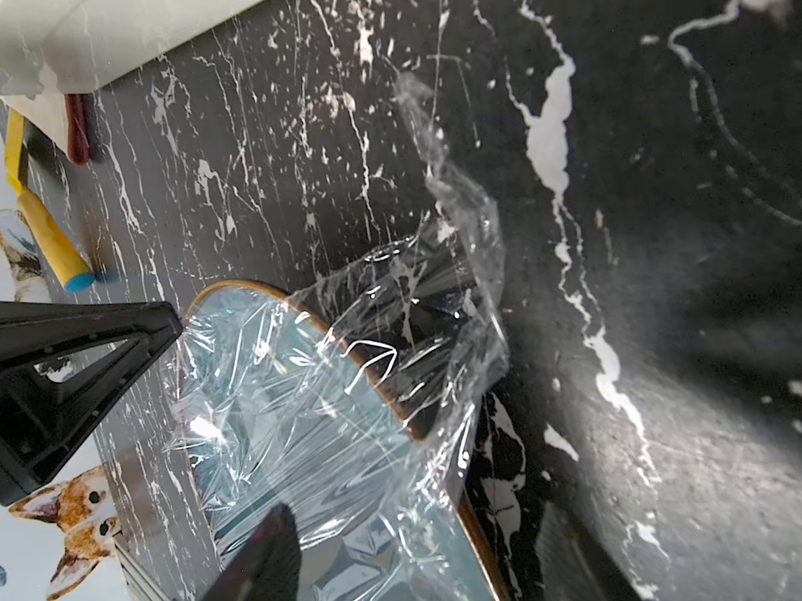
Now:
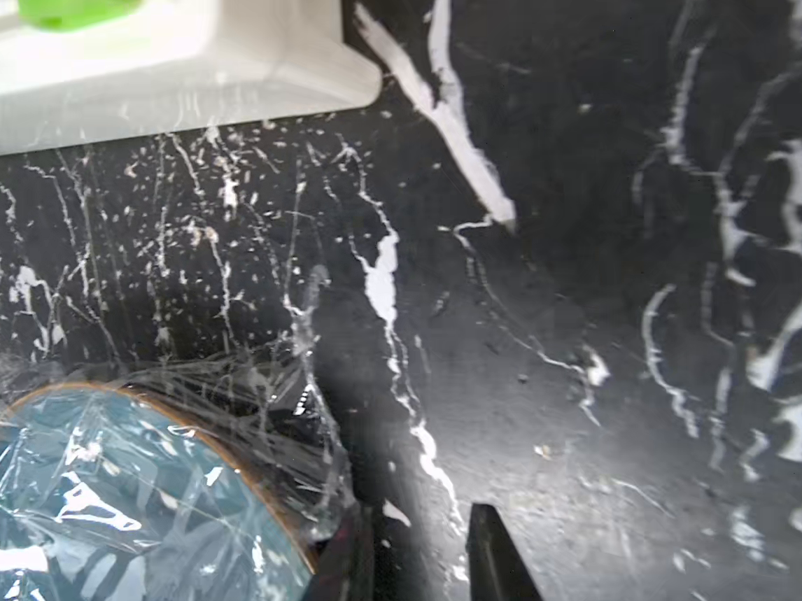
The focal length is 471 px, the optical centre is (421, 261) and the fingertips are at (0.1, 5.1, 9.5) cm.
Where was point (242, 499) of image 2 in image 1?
[379, 408]
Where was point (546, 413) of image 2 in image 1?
out of view
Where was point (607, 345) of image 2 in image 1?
out of view
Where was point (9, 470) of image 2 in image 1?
[204, 358]
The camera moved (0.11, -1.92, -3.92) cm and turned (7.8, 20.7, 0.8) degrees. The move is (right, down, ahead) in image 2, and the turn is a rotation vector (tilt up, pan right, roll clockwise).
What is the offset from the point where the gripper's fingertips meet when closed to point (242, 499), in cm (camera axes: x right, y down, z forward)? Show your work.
Match in image 1: (379, 408)
Lens distortion: small
With the camera's turn undone = (379, 408) rotated by (-7.8, -20.7, -0.8) degrees = (188, 506)
Disparity in x = 188 − 242 = -54 px
Pixels from centre = 188 − 421 = -233 px
Depth = (focal length × move right − pixels from centre × move ahead) / disparity = (471 × 0.11 − (-233) × (-3.92)) / (-54) = (51.81 − 913.36) / (-54) = -861.55 / (-54) = 16.0 cm
Right of the camera ≈ -6.0 cm
Down from the camera ≈ 7.5 cm
From the fingertips = (right, down, depth) − fingertips = (-6.0, 7.5, 16.0) − (0.1, 5.1, 9.5) = (-6.1, 2.4, 6.5) cm
Would the fingertips close on that exact spot? no
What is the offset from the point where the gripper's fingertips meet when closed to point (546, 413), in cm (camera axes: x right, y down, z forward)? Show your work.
Match in image 1: out of view, so can't triangulate
Depth by eye ≈ 14.8 cm
Right of the camera ≈ 3.9 cm
Down from the camera ≈ 4.4 cm
From the fingertips = (right, down, depth) − fingertips = (3.9, 4.4, 14.8) − (0.1, 5.1, 9.5) = (3.8, -0.7, 5.3) cm
Would the fingertips close on that exact spot? no
